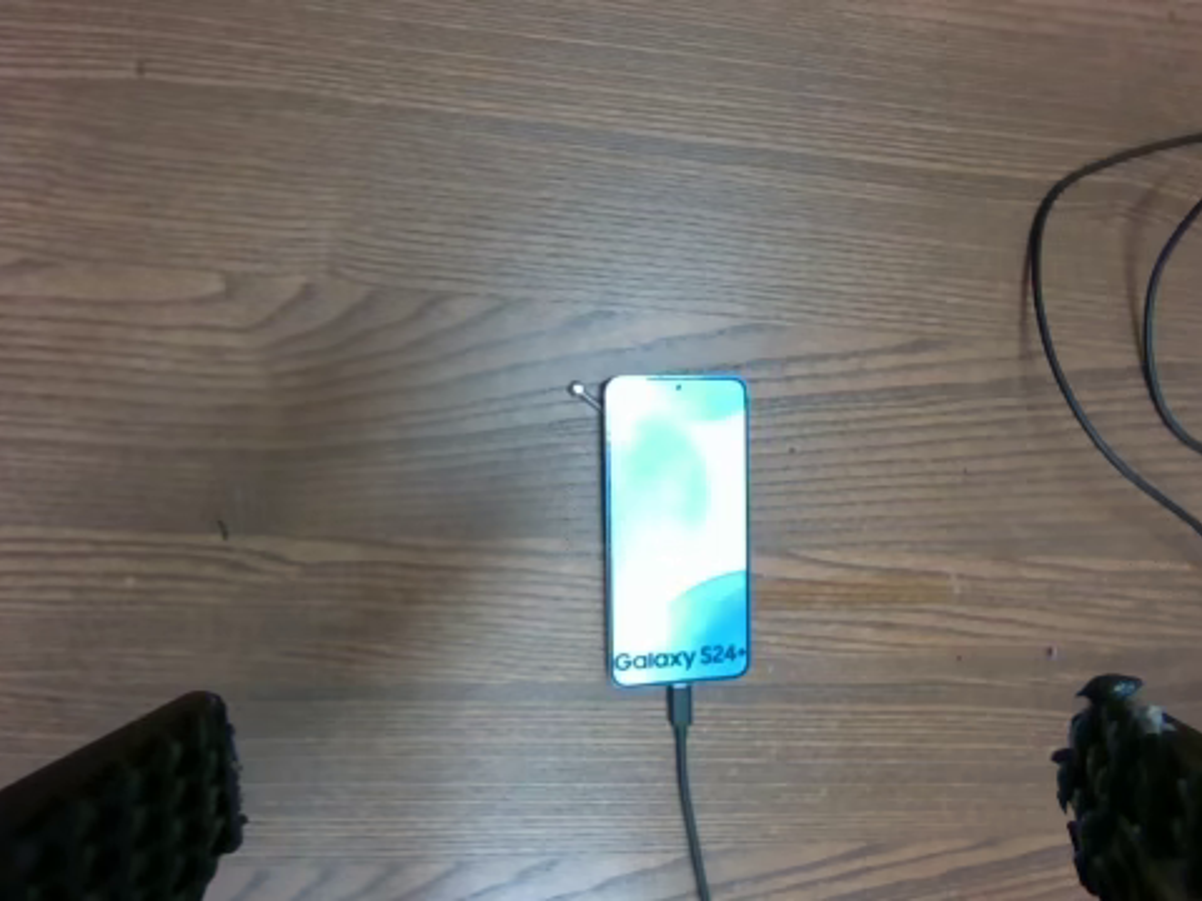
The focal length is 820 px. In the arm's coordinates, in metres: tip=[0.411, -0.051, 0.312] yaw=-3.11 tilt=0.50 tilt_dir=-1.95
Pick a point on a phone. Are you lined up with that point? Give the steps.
Phone: pixel (672, 414)
Spot straight below the gripper: (488, 518)
Error right in the picture: about 0.091 m
Error up in the picture: about 0.052 m
Picture right, in the arm's axes = (cos(yaw), sin(yaw)) = (cos(-3.11), sin(-3.11)) = (-1.000, -0.032)
Picture up, in the arm's axes = (-sin(yaw), cos(yaw)) = (0.032, -1.000)
Move = error right * picture right + error up * picture up = 0.091 * (-1.000, -0.032) + 0.052 * (0.032, -1.000) = (-0.089, -0.055) m
New position = tip + move = (0.411, -0.051) + (-0.089, -0.055) = (0.322, -0.106) m
Distance to move = sqrt((-0.089)^2 + (-0.055)^2) = 0.105 m
Lined up (within 0.02 m)? 0.105 >= 0.02, so no
